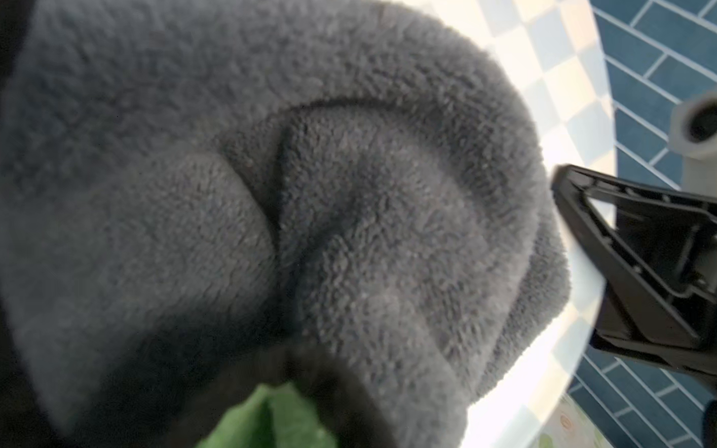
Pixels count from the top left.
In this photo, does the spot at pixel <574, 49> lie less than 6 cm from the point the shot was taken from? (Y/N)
N.
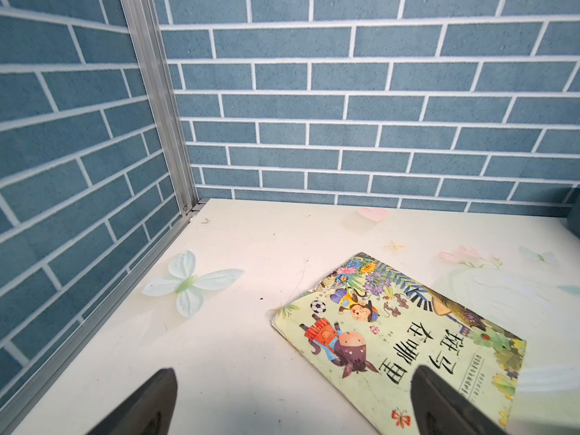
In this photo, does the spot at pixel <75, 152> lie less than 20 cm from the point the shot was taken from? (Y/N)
N.
